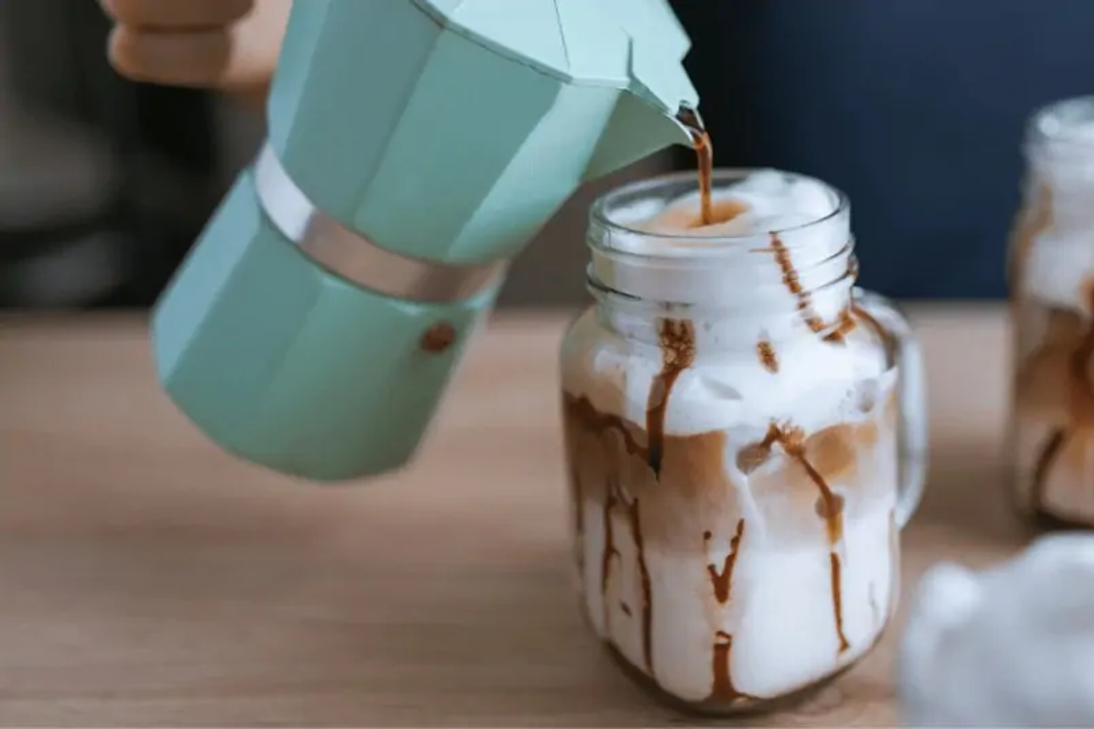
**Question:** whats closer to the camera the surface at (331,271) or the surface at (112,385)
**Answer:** the surface at (331,271)

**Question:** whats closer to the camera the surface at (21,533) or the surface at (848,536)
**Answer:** the surface at (848,536)

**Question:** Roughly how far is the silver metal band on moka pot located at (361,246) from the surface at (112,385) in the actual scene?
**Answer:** 0.232 m

